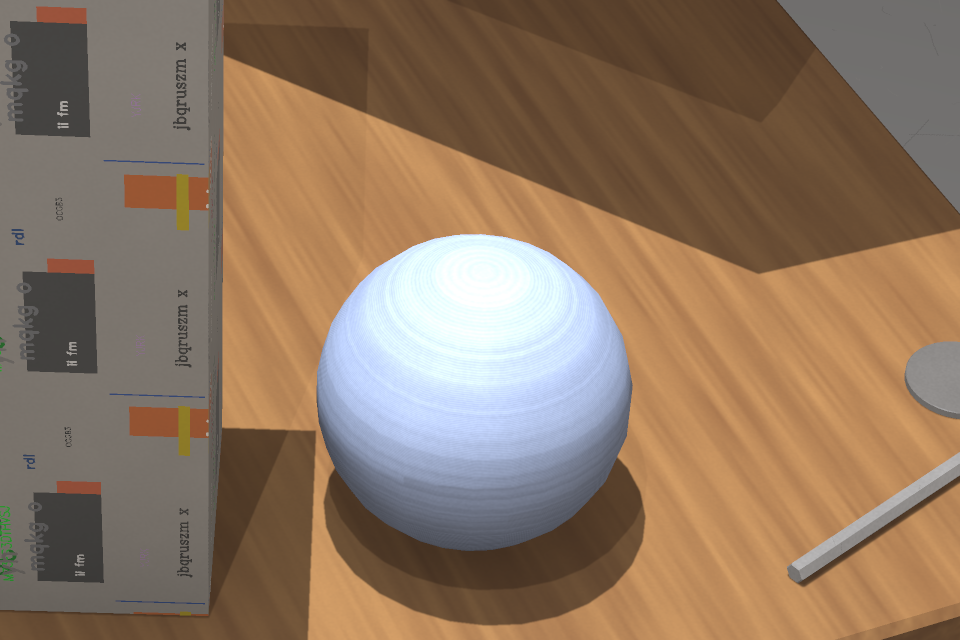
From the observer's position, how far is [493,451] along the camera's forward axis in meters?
0.641

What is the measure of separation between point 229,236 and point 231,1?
0.318 feet

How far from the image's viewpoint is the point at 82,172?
0.586 m

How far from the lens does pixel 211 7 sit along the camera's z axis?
575mm

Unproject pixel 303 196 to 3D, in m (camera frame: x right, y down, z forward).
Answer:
(-0.043, -0.030, 0.772)

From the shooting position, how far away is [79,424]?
627mm

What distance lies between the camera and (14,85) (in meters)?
0.573

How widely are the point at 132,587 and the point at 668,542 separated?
0.384ft

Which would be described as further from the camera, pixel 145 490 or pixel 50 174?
pixel 145 490

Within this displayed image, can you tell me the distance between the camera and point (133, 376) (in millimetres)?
619

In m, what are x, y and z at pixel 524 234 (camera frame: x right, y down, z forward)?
(0.011, -0.021, 0.766)

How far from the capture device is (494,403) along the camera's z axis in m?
0.639

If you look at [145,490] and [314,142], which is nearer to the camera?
[145,490]

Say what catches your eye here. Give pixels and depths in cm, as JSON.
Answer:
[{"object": "ball", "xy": [474, 392], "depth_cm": 63.9}]

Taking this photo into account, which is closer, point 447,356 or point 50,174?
point 50,174

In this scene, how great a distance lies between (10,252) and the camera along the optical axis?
0.599 metres

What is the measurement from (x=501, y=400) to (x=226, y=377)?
0.103 meters

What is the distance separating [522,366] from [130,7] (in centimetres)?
12.4
